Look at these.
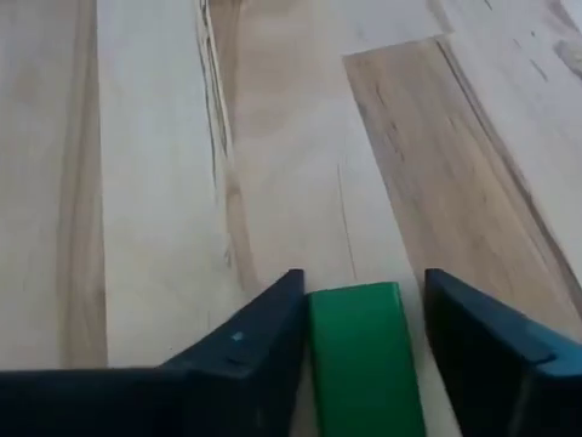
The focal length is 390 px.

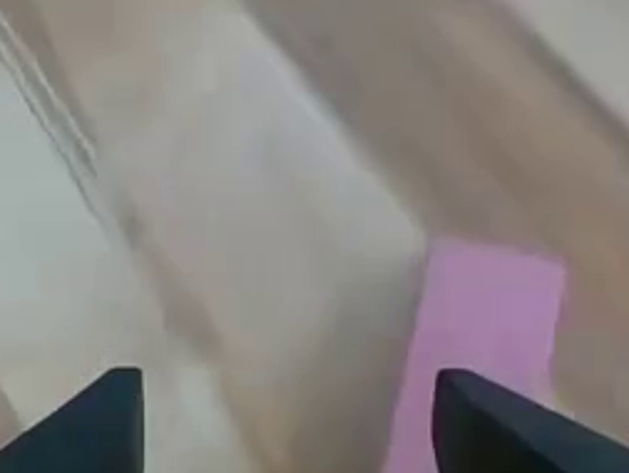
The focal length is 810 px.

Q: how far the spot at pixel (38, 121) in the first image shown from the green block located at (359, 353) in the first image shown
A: 11.0 cm
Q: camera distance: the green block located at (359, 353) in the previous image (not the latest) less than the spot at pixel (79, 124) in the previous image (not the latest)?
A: yes
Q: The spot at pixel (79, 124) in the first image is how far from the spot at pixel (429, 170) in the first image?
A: 9.9 cm
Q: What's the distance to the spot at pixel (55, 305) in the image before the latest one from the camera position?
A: 10.3 cm
